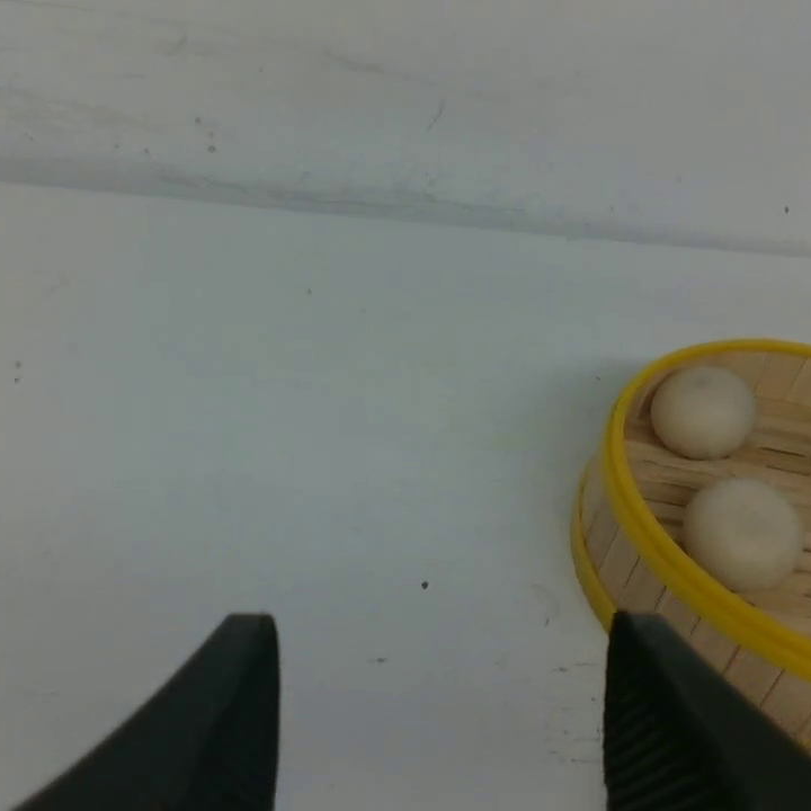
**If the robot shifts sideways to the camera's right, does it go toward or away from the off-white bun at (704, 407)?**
toward

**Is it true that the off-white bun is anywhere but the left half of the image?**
yes

